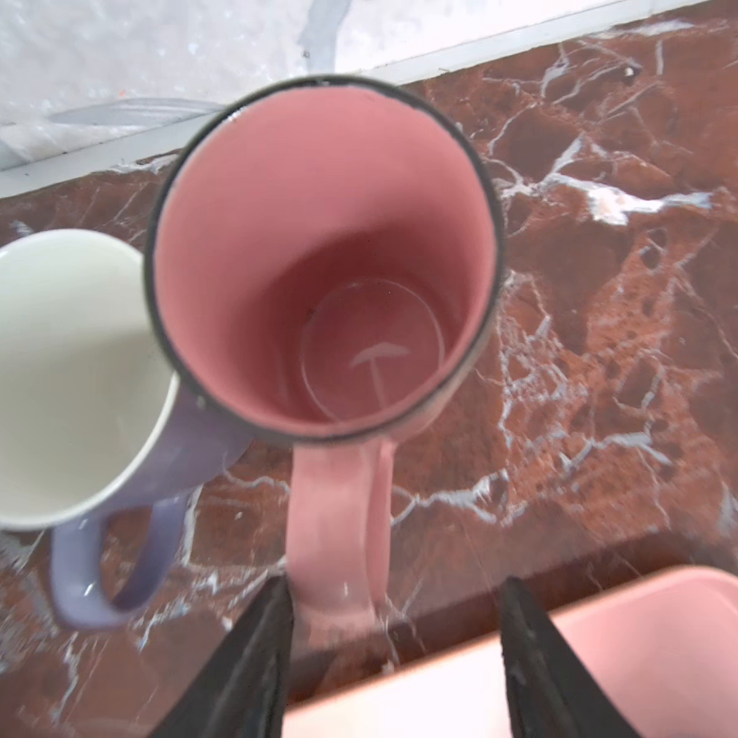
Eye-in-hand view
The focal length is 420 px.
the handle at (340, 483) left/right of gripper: Left
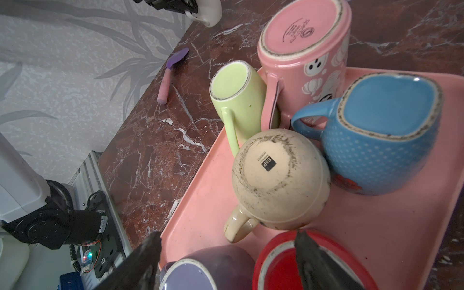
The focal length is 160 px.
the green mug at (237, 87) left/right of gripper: Right
